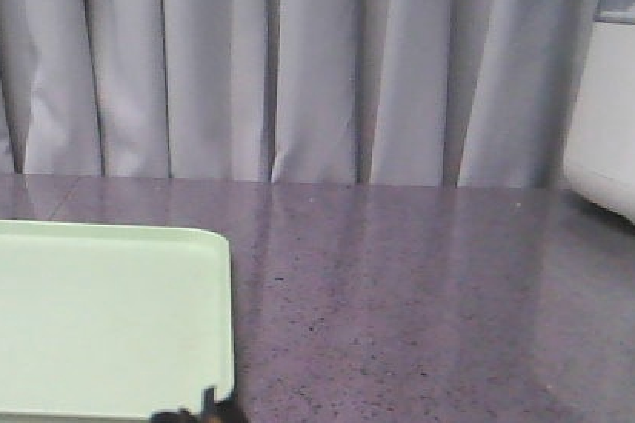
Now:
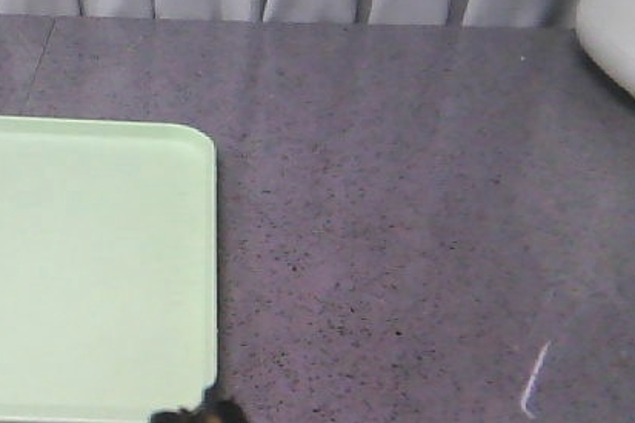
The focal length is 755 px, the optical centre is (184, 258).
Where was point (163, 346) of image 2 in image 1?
[177, 375]
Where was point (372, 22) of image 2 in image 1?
[373, 182]
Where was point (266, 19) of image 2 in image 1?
[274, 178]
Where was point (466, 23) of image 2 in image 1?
[461, 184]
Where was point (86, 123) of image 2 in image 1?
[105, 228]
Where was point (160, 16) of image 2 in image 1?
[176, 176]
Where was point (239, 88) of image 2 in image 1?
[250, 217]
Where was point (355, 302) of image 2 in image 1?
[376, 352]
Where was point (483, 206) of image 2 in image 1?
[497, 293]
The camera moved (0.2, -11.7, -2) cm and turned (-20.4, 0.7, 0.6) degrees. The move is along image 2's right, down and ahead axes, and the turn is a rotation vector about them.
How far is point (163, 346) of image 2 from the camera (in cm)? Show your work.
Same point in image 1: (177, 375)
Lens distortion: small
Without the rotation = (177, 375) rotated by (20.4, -0.7, -0.6) degrees = (167, 103)
Shift in y = 103 - 346 = -243 px
Pixels from centre = 103 - 258 = -155 px
Depth = (focal length * move down - pixels from centre * move ahead) / shift = (755 * (-11.7) - (-155) * (-2)) / (-243) = (-8833.5 - 310) / (-243) = -9143.5 / (-243) = 37.6 cm
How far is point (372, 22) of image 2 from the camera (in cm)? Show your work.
Same point in image 1: (373, 182)
Lens distortion: small
Without the rotation = (373, 182) rotated by (20.4, -0.7, -0.6) degrees = (381, -114)
Shift in y = -114 - 22 = -136 px
Pixels from centre = -114 - 258 = -372 px
Depth = (focal length * move down - pixels from centre * move ahead) / shift = (755 * (-11.7) - (-372) * (-2)) / (-136) = (-8833.5 - 744) / (-136) = -9577.5 / (-136) = 70.4 cm
